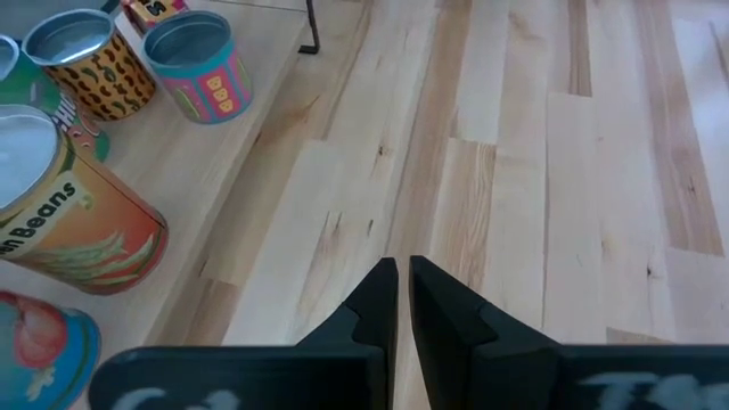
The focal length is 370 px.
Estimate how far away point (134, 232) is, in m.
0.221
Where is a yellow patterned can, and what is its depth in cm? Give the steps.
Location: (92, 57)
Edge pixels: (70, 88), (119, 32)
Apparent span = √((119 − 70)² + (88 − 32)²) = 74 px
Actual span ≈ 5.6 cm
Depth = focal length × actual span / apparent span = 370 × 5.6 / 74 = 28.0 cm
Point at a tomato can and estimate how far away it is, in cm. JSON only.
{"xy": [34, 343], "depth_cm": 17.8}
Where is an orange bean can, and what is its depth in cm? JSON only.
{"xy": [68, 232], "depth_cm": 18.3}
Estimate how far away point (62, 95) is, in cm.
25.6
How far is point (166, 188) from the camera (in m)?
0.274
